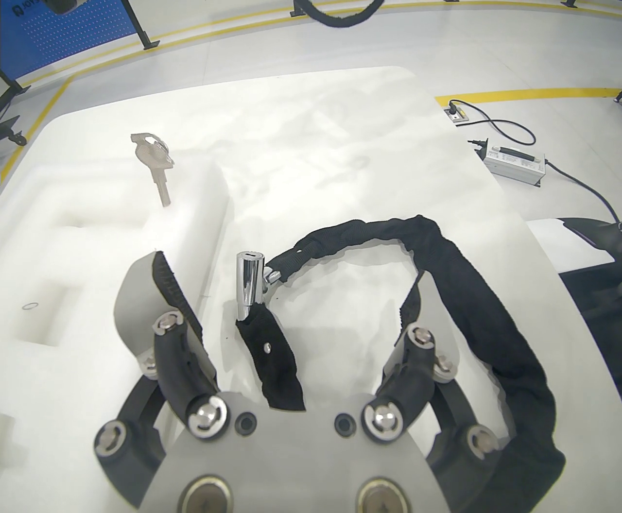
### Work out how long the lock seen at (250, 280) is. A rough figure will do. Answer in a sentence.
The maximum extent of the lock seen at (250, 280) is roughly 4 centimetres.

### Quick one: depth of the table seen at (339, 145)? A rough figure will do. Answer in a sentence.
From where the picture was taken, the table seen at (339, 145) is about 27 centimetres away.

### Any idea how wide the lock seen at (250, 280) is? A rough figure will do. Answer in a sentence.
A grasp on the lock seen at (250, 280) requires a jaw opening of about 2 centimetres.

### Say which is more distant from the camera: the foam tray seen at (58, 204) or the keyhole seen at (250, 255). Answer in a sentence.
Comparing the keyhole seen at (250, 255) and the foam tray seen at (58, 204), the more distant object is the foam tray.

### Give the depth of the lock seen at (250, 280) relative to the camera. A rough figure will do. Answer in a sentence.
In this image, the depth of the lock seen at (250, 280) is roughly 16 centimetres.

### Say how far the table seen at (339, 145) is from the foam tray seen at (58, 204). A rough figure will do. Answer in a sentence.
Taking depth into account, the table seen at (339, 145) and the foam tray seen at (58, 204) are 29 centimetres apart.

